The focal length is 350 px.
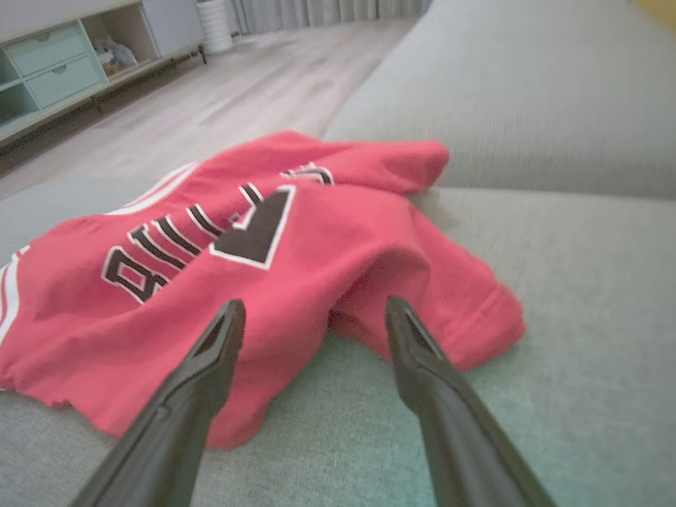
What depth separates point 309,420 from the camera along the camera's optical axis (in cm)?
14.4

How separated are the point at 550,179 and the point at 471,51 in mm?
345

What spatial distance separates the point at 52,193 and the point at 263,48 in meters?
2.850

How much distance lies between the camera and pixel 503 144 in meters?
0.419

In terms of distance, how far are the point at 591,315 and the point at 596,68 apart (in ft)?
1.595

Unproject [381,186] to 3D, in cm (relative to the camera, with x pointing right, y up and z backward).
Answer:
(2.6, 4.1, -22.0)

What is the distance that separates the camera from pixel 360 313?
0.475 ft

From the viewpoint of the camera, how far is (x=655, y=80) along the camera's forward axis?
18.45 inches

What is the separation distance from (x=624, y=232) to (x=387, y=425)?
20.2cm

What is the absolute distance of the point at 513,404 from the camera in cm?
14.2

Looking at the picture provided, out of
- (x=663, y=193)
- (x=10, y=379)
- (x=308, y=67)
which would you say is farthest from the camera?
(x=308, y=67)

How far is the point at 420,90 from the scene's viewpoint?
1.719ft

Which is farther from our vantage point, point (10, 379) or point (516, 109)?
point (516, 109)

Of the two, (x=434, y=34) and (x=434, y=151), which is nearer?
(x=434, y=151)

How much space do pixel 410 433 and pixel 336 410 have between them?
0.031m

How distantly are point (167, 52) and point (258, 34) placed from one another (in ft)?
4.471

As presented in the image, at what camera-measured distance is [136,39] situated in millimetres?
2193

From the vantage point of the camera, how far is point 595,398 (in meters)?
0.142

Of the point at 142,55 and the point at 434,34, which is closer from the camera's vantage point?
the point at 434,34

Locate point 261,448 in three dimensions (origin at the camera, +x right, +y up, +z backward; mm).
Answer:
(-32, -81, -136)

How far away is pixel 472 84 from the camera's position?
19.91 inches

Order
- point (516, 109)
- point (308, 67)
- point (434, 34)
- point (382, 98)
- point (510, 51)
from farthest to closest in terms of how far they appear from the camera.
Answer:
point (308, 67) > point (434, 34) > point (510, 51) > point (382, 98) > point (516, 109)

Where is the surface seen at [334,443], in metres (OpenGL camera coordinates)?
(-0.001, -0.077, -0.135)
